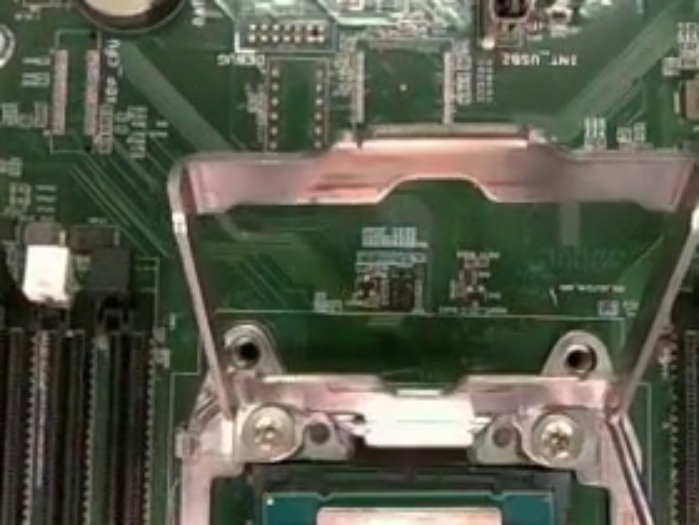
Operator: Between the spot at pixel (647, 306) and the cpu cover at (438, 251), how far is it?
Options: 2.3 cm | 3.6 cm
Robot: 3.6 cm
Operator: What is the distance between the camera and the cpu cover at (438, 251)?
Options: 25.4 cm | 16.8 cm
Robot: 16.8 cm
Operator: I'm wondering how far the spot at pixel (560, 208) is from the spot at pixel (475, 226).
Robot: 1.5 cm
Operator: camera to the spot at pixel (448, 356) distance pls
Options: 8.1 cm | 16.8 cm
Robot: 16.8 cm
